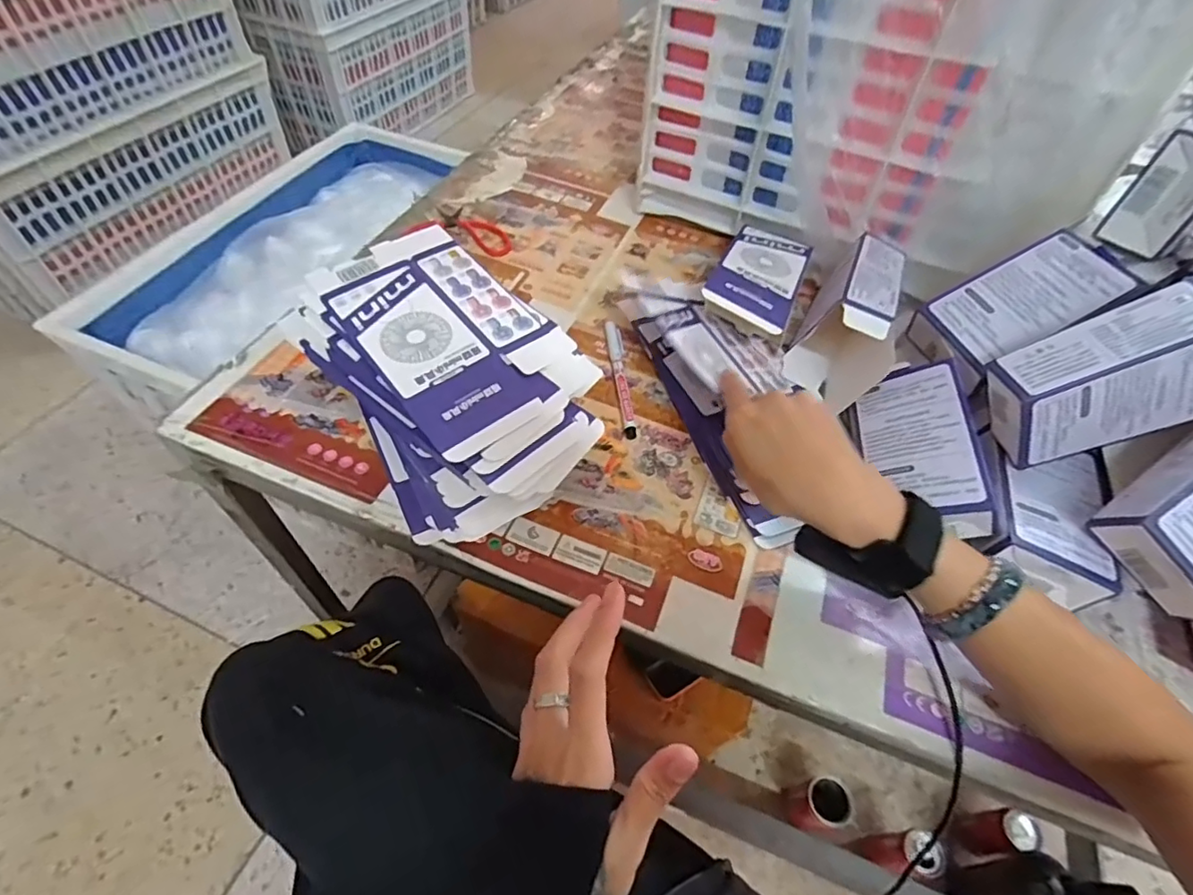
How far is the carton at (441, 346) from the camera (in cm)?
43.6
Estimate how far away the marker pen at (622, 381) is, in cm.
52.7
